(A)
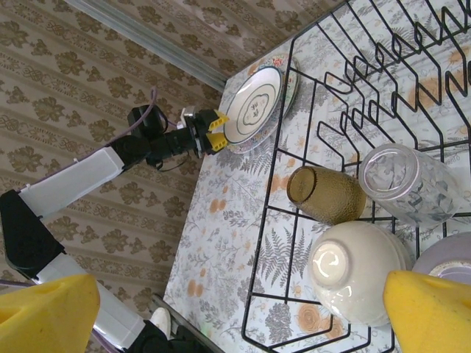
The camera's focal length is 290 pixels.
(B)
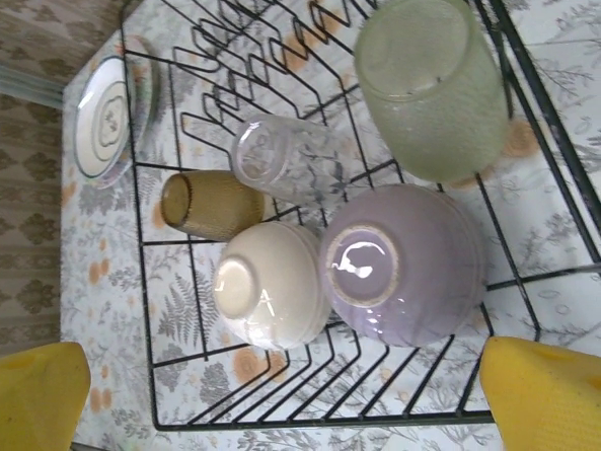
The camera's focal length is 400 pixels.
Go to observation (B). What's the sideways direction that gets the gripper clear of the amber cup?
Right
